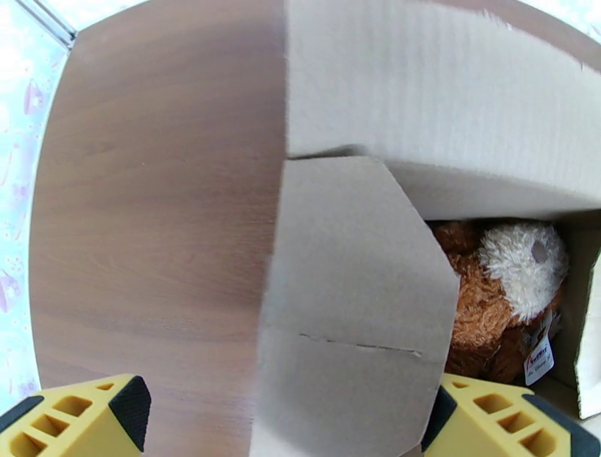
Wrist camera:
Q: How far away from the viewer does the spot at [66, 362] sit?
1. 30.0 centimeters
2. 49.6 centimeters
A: 1. 30.0 centimeters
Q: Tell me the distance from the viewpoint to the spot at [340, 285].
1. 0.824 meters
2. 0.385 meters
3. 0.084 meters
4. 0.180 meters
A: 3. 0.084 meters
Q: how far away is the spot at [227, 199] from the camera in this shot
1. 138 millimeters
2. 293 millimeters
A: 2. 293 millimeters
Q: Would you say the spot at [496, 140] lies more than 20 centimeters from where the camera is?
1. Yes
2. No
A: 2. No
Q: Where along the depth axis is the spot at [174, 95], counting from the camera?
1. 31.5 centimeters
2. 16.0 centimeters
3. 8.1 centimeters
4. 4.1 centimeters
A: 1. 31.5 centimeters
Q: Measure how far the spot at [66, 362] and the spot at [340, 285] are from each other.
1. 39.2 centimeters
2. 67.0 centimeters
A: 1. 39.2 centimeters
